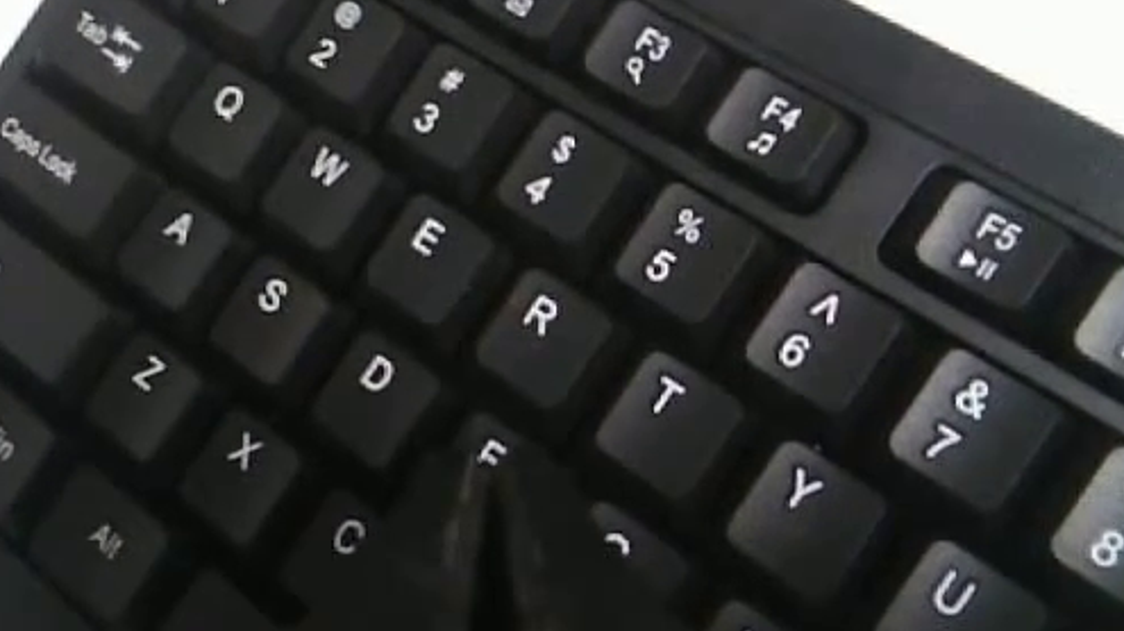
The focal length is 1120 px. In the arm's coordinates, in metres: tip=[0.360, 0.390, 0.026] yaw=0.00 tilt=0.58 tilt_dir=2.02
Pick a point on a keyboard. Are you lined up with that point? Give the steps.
Keyboard: pixel (389, 146)
Where the gripper would land: (529, 573)
Gap right in the picture ~ -0.021 m
Gap up in the picture ~ 0.057 m
Picture right, in the arm's axes = (cos(yaw), sin(yaw)) = (cos(0.00), sin(0.00)) = (1.000, 0.000)
Picture up, in the arm's axes = (-sin(yaw), cos(yaw)) = (0.000, 1.000)
Move = gap right * picture right + gap up * picture up = -0.021 * (1.000, 0.000) + 0.057 * (0.000, 1.000) = (-0.021, 0.057) m
Goal = tip + move = (0.360, 0.390) + (-0.021, 0.057) = (0.339, 0.447) m
Length of the move = sqrt((-0.021)**2 + 0.057**2) = 0.061 m
Lined up (within 0.02 m)? 0.061 >= 0.02, so no
